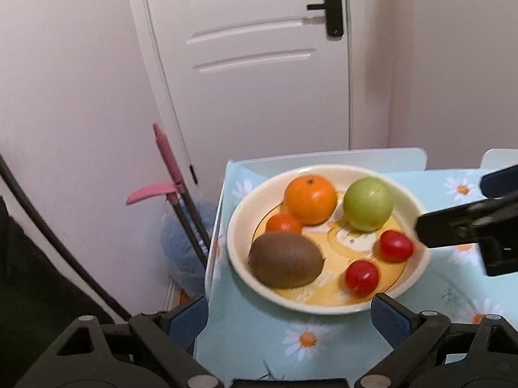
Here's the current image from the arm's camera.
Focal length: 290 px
Would a person facing the camera see the brown kiwi to the right of the green fruit at x=368, y=200? -> yes
If the brown kiwi drifted to the left in the image and the green fruit at x=368, y=200 didn't move, would the two get closer horizontally? -> no
